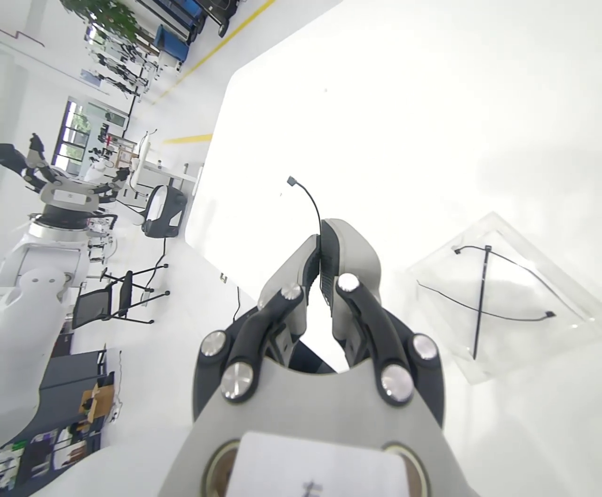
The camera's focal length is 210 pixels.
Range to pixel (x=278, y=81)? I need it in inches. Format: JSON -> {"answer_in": 19.7}
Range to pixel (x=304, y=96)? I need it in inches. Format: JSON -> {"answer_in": 16.5}
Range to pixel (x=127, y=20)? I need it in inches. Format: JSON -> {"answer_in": 146.2}
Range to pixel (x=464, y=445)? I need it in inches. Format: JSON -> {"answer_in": 6.9}
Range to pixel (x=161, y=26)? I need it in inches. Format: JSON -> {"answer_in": 150.2}
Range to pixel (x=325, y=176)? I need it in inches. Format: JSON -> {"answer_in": 13.4}
